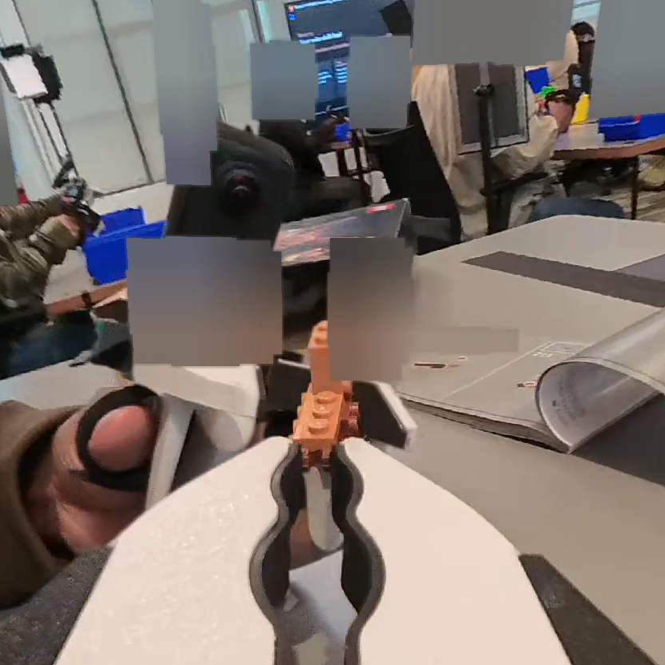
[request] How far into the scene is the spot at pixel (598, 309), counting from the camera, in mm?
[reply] Around 530 millimeters.
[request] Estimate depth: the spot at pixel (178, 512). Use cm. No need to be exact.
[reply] Around 10 centimeters.
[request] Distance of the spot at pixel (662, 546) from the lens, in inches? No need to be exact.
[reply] Around 10 inches.
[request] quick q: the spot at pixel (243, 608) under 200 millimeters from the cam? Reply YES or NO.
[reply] YES.
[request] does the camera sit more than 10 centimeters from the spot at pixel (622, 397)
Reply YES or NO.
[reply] YES.
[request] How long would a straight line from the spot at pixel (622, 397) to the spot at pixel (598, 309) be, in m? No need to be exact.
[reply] Around 0.18 meters.
